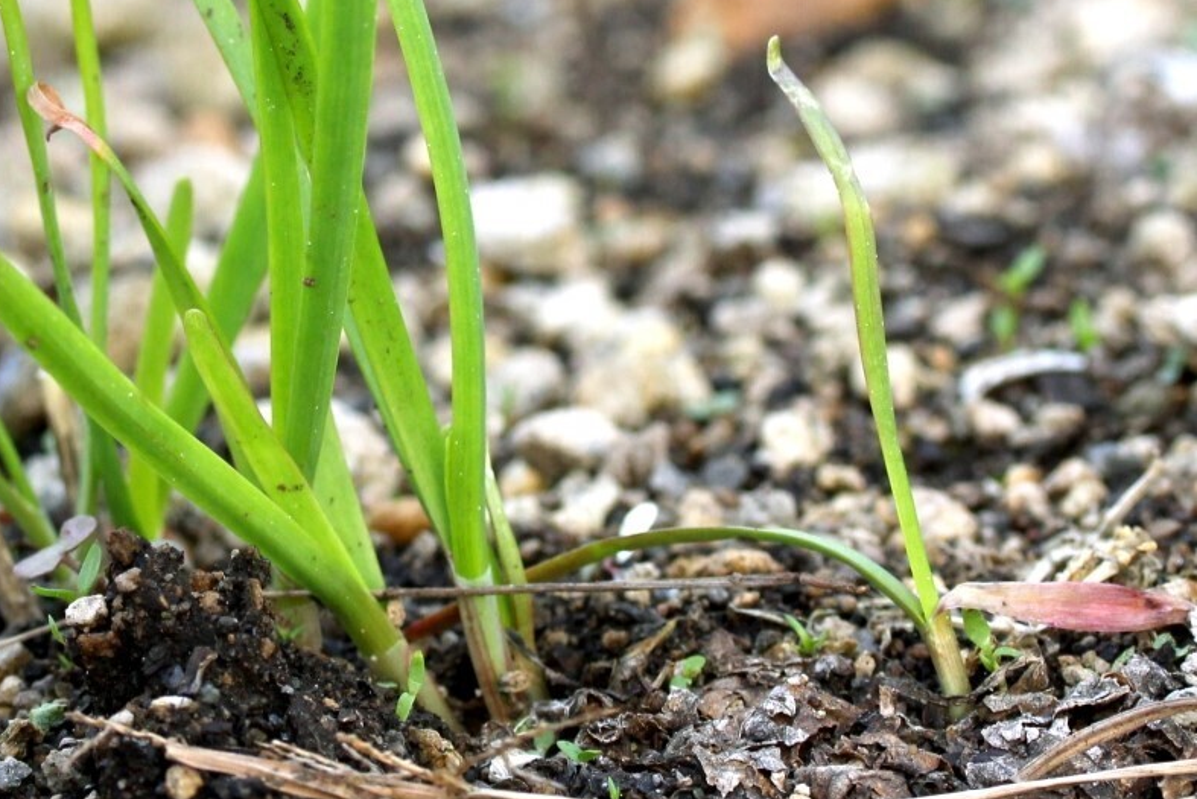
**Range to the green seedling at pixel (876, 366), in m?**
That's 0.251 metres.

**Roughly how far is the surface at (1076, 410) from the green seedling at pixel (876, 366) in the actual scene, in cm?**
They're about 7.4 centimetres apart.

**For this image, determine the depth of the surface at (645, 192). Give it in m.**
Close to 0.411 metres.

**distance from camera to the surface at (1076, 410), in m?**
I'd say 0.315 metres.

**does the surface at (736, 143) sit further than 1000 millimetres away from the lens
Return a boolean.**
false

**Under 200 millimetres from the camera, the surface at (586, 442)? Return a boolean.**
false

